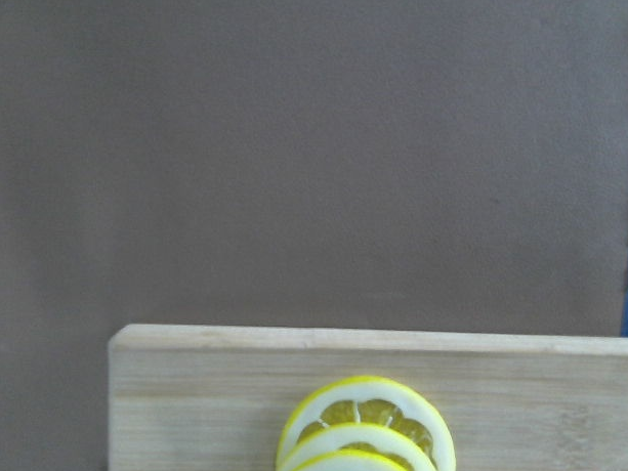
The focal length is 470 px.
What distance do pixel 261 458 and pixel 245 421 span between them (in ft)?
0.05

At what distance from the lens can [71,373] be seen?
0.561 feet

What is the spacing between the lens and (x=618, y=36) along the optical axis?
166mm

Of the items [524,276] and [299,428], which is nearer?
[299,428]

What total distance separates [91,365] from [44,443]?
0.116ft

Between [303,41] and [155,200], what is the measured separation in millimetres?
75

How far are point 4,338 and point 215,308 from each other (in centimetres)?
7.7

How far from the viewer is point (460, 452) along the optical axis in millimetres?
160

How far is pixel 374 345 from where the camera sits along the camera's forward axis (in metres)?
0.16

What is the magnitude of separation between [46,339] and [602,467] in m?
0.20

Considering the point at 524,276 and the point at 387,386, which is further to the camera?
the point at 524,276

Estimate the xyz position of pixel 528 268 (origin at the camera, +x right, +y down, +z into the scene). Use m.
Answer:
(0.078, 0.012, 0.173)

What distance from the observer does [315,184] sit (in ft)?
0.55

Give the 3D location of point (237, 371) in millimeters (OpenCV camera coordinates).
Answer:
(-25, 45, 156)

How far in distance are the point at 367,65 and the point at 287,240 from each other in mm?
67

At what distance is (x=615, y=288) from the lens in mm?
175

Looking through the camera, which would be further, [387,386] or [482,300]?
[482,300]

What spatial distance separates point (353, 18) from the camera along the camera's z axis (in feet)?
0.53

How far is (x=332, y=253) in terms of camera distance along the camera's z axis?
17.0cm

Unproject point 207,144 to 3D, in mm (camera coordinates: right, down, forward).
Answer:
(-37, -32, 165)

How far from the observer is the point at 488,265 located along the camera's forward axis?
172 mm
